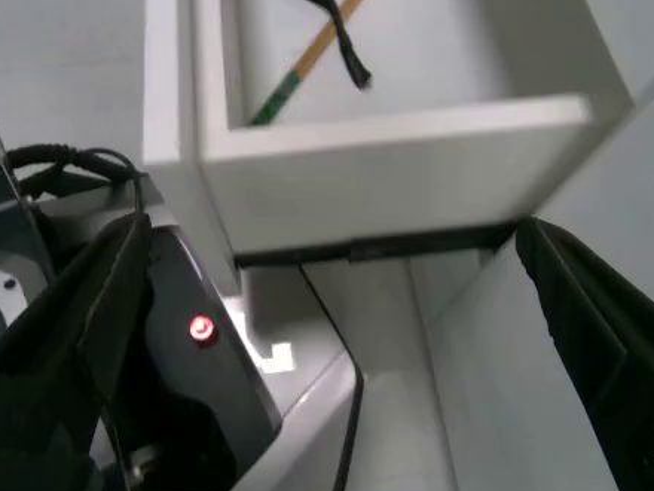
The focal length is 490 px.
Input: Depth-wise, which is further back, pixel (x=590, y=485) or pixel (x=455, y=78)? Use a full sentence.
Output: Comparing pixel (x=455, y=78) and pixel (x=590, y=485), the more distant object is pixel (x=455, y=78).
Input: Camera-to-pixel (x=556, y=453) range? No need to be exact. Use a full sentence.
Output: The distance between the lens and pixel (x=556, y=453) is 384 mm.
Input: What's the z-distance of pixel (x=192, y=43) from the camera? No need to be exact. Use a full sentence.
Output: The distance from the camera to pixel (x=192, y=43) comes out to 300 mm.
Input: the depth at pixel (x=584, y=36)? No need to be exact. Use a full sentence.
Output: Pixel (x=584, y=36) is at a depth of 291 mm.
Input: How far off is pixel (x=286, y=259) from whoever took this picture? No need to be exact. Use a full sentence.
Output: Seen from the camera, pixel (x=286, y=259) lies at a depth of 438 mm.
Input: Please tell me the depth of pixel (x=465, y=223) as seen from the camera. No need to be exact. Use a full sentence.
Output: The depth of pixel (x=465, y=223) is 402 mm.
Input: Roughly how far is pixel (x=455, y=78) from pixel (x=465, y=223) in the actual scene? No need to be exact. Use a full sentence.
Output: The estimated distance from pixel (x=465, y=223) to pixel (x=455, y=78) is 149 mm.
